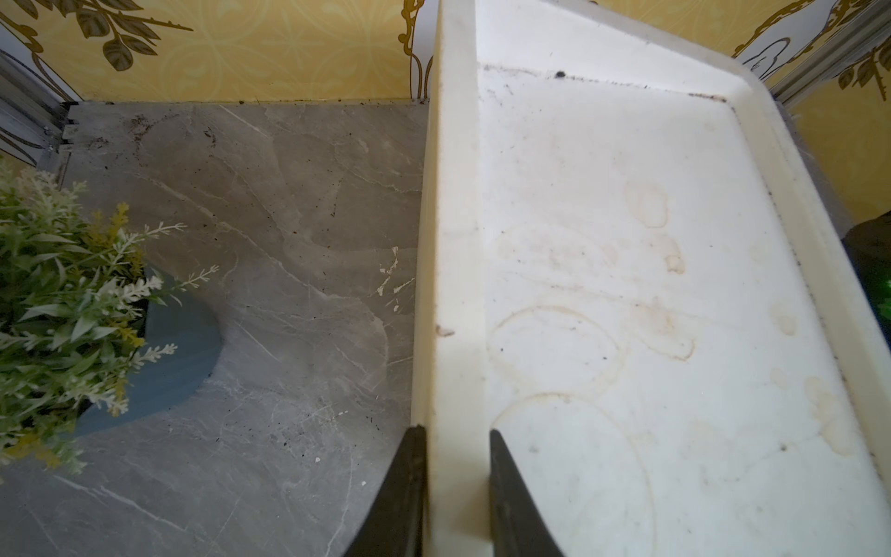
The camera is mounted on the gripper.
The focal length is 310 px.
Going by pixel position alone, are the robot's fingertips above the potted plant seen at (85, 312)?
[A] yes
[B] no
B
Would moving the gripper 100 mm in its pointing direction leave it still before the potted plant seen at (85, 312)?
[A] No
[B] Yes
A
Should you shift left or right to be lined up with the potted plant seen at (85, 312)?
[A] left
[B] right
A
